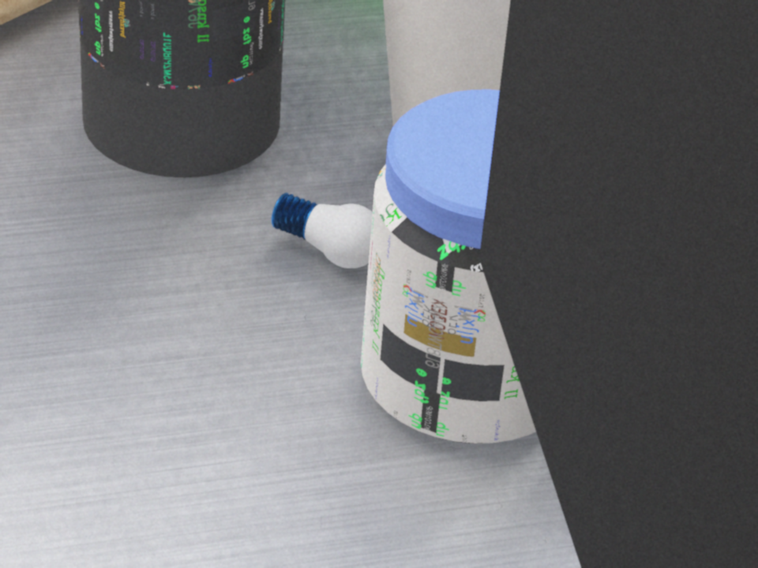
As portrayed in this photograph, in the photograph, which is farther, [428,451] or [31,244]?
[31,244]

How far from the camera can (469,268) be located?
0.633 meters

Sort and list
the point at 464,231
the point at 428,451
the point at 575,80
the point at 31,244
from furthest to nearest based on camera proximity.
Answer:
1. the point at 31,244
2. the point at 428,451
3. the point at 464,231
4. the point at 575,80

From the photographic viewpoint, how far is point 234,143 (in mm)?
784

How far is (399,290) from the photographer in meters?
0.653

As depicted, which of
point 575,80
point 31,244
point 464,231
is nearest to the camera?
point 575,80

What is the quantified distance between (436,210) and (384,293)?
0.044m

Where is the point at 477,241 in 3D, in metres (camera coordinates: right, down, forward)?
(0.029, -0.013, 0.629)

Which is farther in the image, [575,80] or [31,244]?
[31,244]

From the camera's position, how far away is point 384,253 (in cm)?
65.3

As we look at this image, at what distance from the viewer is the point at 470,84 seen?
2.430 feet

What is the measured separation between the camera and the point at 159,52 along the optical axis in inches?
29.53

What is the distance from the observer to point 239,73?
0.765 m

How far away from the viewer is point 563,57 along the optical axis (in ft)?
1.482

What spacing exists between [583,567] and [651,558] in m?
0.052

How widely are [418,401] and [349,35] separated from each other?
0.240 metres

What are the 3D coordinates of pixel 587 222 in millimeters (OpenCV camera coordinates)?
(44, -13, 442)

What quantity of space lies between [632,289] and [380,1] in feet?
1.616

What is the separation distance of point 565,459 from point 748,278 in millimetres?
131

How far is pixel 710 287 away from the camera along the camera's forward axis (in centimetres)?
36.7

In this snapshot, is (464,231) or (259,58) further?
(259,58)

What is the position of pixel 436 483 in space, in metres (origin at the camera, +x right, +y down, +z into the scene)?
(0.018, 0.064, 0.671)
